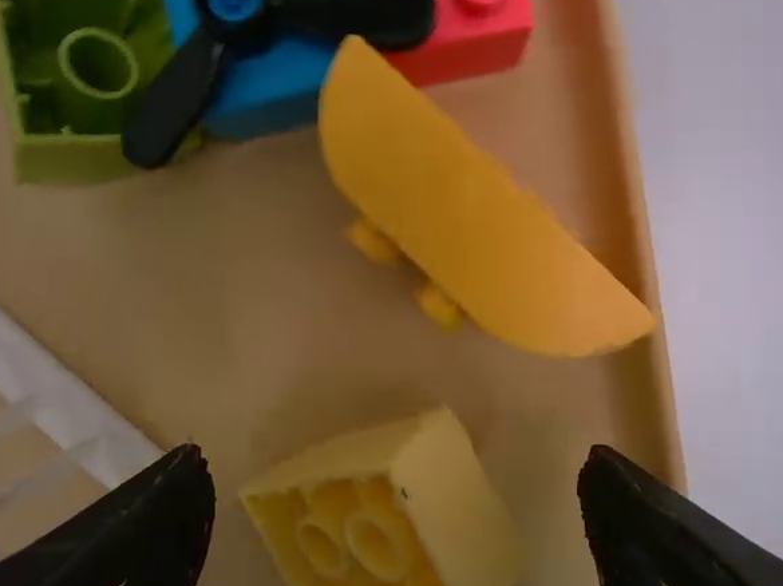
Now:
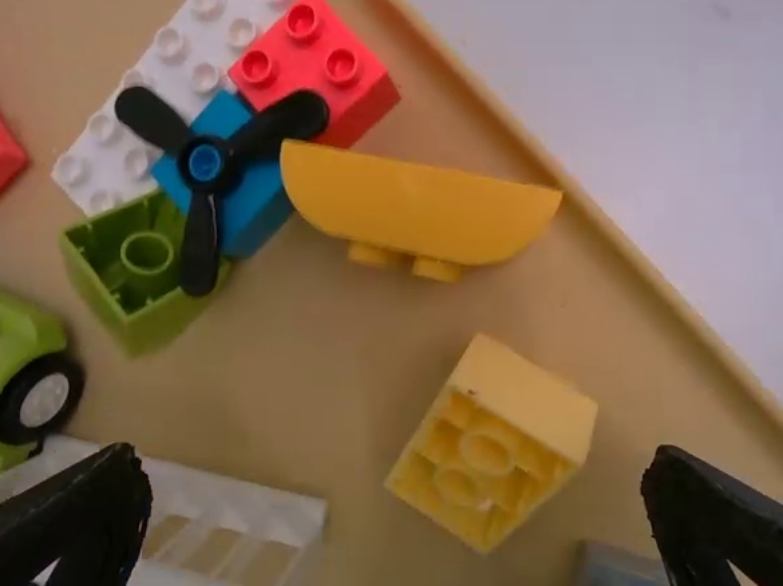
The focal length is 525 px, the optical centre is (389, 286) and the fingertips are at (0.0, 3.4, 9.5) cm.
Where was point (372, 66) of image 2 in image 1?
[517, 8]
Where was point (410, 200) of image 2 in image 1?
[463, 209]
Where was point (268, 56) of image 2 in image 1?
out of view
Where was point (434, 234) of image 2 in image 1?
[467, 273]
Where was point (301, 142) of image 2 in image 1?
[373, 50]
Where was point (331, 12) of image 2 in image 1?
out of view
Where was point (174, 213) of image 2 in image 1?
[164, 35]
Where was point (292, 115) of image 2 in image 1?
[382, 1]
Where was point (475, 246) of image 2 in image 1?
[509, 322]
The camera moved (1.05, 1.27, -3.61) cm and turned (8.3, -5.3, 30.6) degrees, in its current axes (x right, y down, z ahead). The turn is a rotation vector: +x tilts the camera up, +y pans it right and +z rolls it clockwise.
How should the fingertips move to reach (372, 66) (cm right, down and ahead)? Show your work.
Same point in image 1: (517, 8)
Lens distortion: small
Corrected for the turn = (517, 8) rotated by (-8.3, 5.3, -30.6) degrees = (424, 57)
Parallax in x = 424 - 372 = 52 px
Pixels from centre = 424 - 389 = 35 px
Depth = (focal length * move right - pixels from centre * move ahead) / parallax = (525 * 1.05 - 35 * (-3.61)) / 52 = (551.25 - (-126.35)) / 52 = 677.6 / 52 = 13.0 cm
Right of the camera = (x - centre x) * depth / focal length = (372 - 389) * 13.0 / 525 = -0.4 cm
Down from the camera = (y - centre y) * depth / focal length = (66 - 286) * 13.0 / 525 = -5.4 cm
Offset = (right, down, depth) - fingertips = (-0.4, -5.4, 13.0) - (0.0, 3.4, 9.5) = (-0.4, -8.8, 3.5) cm
Would the fingertips close on that exact spot? no
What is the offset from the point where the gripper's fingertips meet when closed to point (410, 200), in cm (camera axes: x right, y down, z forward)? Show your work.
Same point in image 1: (463, 209)
Lens distortion: small
Corrected for the turn = (463, 209) rotated by (-8.3, 5.3, -30.6) degrees = (480, 242)
Parallax in x = 480 - 410 = 70 px
Pixels from centre = 480 - 389 = 91 px
Depth = (focal length * move right - pixels from centre * move ahead) / parallax = (525 * 1.05 - 91 * (-3.61)) / 70 = (551.25 - (-328.51)) / 70 = 879.76 / 70 = 12.6 cm
Right of the camera = (x - centre x) * depth / focal length = (410 - 389) * 12.6 / 525 = 0.5 cm
Down from the camera = (y - centre y) * depth / focal length = (200 - 286) * 12.6 / 525 = -2.1 cm
Offset = (right, down, depth) - fingertips = (0.5, -2.1, 12.6) - (0.0, 3.4, 9.5) = (0.5, -5.5, 3.1) cm
Would the fingertips close on that exact spot? no
